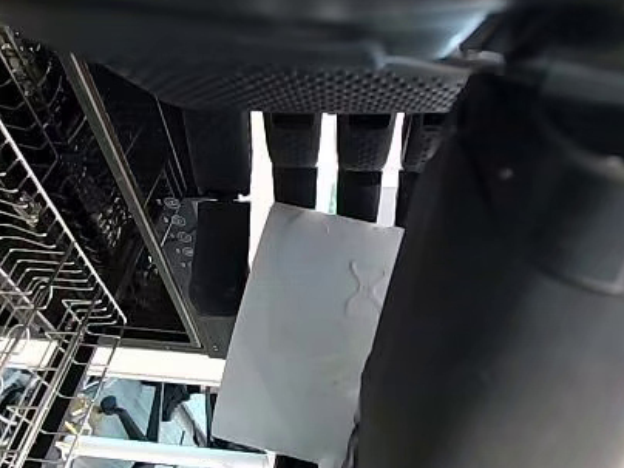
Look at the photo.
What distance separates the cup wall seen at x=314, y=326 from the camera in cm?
It's roughly 10.9 cm from the lens.
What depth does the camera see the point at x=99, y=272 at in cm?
Depth: 62.6 cm.
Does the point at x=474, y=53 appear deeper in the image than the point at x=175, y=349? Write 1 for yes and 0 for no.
0
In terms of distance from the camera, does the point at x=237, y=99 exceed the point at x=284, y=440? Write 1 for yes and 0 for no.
0
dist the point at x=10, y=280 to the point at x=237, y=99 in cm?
Looks like 66.5 cm.
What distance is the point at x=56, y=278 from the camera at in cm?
The camera is 62.9 cm from the point at x=56, y=278.
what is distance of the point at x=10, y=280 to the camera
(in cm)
Approximately 62.3 cm.
